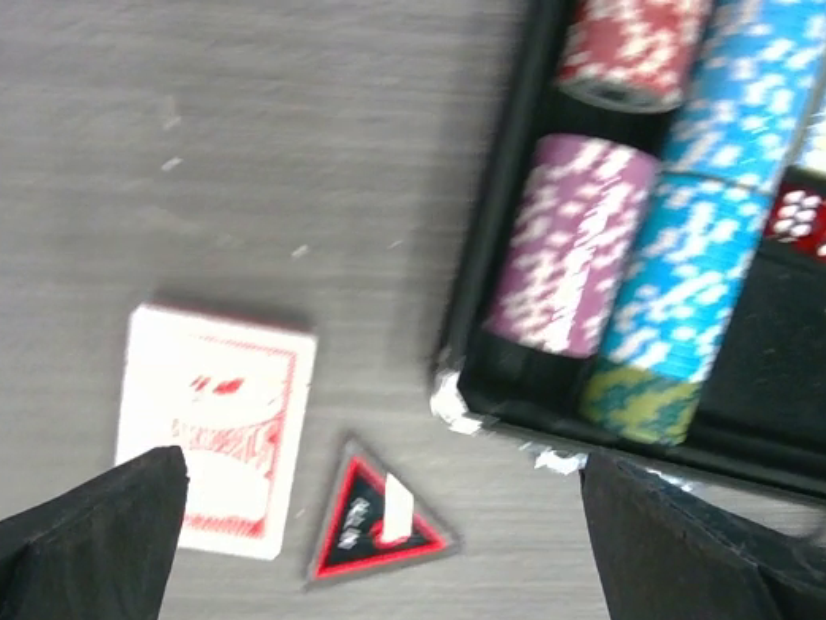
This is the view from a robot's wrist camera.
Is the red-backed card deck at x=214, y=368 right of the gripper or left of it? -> left
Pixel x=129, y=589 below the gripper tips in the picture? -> yes
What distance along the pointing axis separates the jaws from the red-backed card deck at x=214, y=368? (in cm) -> 8.4 cm
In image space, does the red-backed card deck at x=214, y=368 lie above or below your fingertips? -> above
